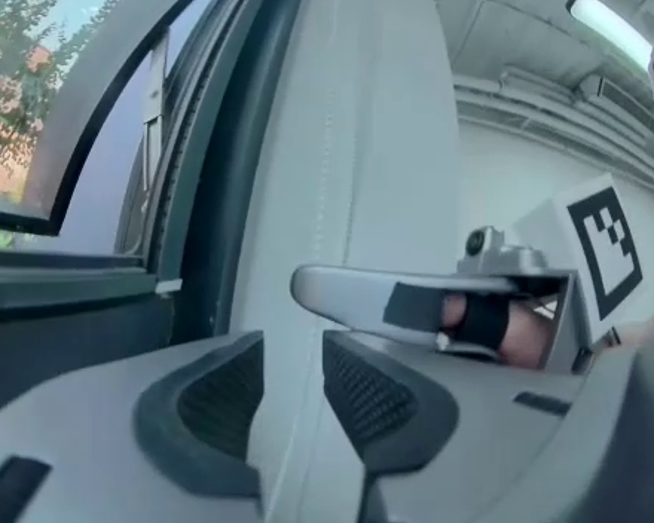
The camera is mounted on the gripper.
camera depth of the point at column 240, row 214 - 216 mm
distance from camera to the white blind at pixel column 353, row 113 - 226 mm
range to the point at column 141, row 281 - 142 mm
Distance (the point at column 141, row 281, the white blind at pixel column 353, row 113) - 274 mm
